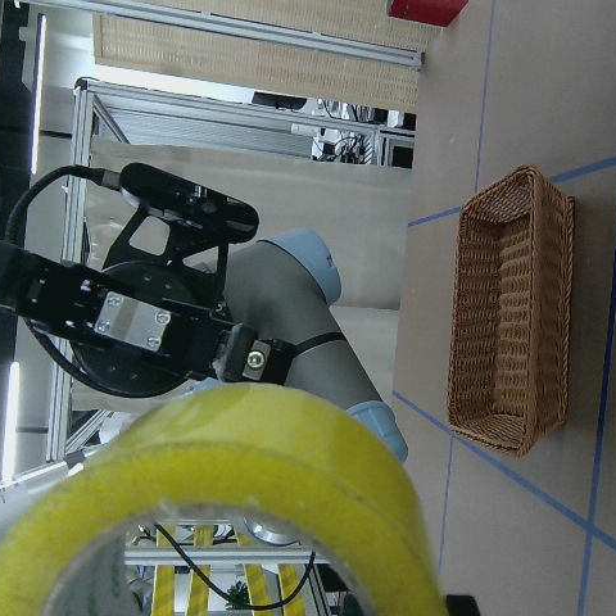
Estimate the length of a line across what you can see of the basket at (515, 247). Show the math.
Actual span ≈ 34.4 cm
Edge pixels: (505, 452), (516, 169)
Span in the image = sqrt((516 - 505)^2 + (452 - 169)^2) = 283 px
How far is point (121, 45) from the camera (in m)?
1.75
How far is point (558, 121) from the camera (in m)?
0.77
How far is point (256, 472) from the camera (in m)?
0.13
